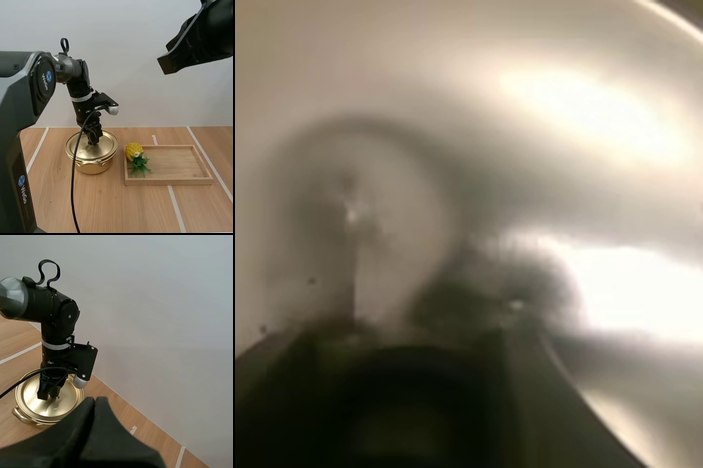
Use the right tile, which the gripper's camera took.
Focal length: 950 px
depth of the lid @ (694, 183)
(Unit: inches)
5.2 inches

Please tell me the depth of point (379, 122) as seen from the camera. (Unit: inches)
5.3 inches

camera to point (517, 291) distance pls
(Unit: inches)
5.4 inches

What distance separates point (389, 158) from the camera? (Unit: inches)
5.3 inches

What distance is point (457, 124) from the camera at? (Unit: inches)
5.2 inches

